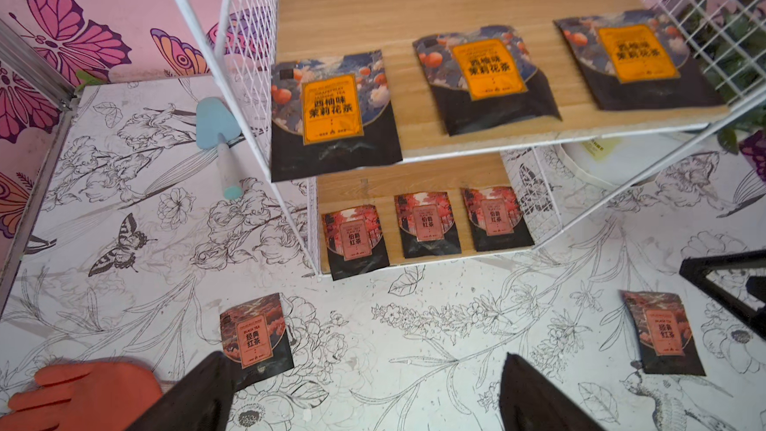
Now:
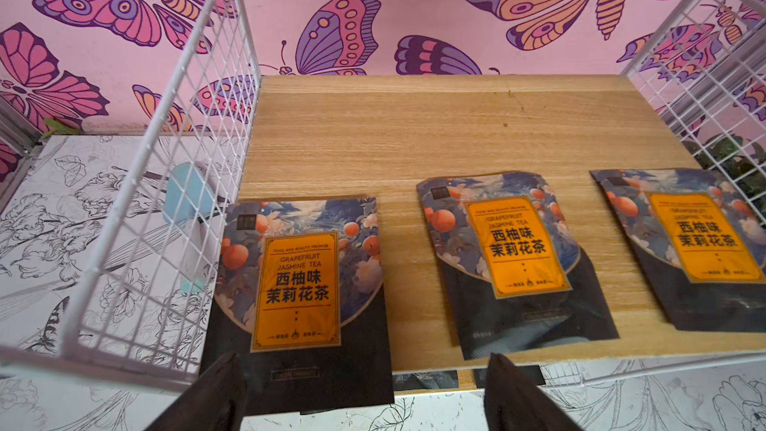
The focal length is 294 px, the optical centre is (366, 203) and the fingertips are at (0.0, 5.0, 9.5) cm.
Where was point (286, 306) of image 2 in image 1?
[323, 117]
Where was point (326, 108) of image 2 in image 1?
out of view
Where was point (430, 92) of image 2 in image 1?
out of view
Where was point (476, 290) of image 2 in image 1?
[458, 99]
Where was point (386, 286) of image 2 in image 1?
[393, 104]
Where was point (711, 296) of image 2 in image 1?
[635, 90]
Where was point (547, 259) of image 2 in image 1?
[510, 74]
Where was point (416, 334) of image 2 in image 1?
[416, 130]
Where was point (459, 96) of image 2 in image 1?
out of view
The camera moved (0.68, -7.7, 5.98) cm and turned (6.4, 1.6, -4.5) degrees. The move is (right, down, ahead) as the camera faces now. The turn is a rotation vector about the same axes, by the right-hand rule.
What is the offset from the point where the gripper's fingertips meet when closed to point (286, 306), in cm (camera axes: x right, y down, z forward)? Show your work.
Same point in image 1: (323, 117)
Lens distortion: small, but non-square pixels can throw off triangulation
Estimated depth ≈ 13.6 cm
Right of the camera ≈ -3.7 cm
Down from the camera ≈ 4.4 cm
Offset = (right, down, depth) - fingertips = (-3.7, 4.4, 13.6) - (0.0, 5.0, 9.5) = (-3.7, -0.6, 4.1) cm
Between the fingers? no
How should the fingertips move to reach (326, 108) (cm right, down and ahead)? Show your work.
Same point in image 1: out of view, so can't triangulate
Estimated depth ≈ 21.2 cm
Right of the camera ≈ -2.9 cm
Down from the camera ≈ -6.4 cm
Offset = (right, down, depth) - fingertips = (-2.9, -6.4, 21.2) - (0.0, 5.0, 9.5) = (-2.9, -11.4, 11.7) cm
Between the fingers? no
